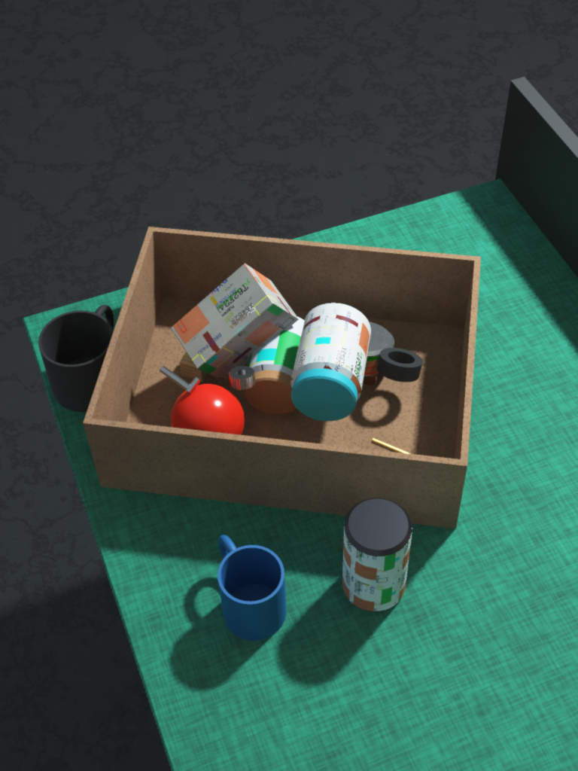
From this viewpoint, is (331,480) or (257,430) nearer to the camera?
(331,480)

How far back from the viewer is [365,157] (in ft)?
8.705

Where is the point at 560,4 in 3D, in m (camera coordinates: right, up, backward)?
(0.738, 1.035, -3.033)

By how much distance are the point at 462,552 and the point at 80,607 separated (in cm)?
93.4

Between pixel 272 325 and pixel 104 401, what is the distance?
211 mm

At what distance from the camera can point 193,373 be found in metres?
1.342

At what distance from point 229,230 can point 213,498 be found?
4.432 feet

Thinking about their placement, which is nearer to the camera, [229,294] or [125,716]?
[229,294]

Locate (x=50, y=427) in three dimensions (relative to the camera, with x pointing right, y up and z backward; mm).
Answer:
(-464, -81, -2172)

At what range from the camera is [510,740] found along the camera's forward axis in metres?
1.068

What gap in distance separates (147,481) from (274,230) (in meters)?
1.350

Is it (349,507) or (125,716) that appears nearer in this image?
(349,507)

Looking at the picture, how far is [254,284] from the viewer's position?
49.23 inches

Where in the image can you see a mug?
(76, 347)

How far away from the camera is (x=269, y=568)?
1.140m

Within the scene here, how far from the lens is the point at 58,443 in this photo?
214.8 cm

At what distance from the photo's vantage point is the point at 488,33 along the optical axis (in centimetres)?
295.7

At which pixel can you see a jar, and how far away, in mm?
(330, 362), 1181 mm

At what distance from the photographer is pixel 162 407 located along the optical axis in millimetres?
1327
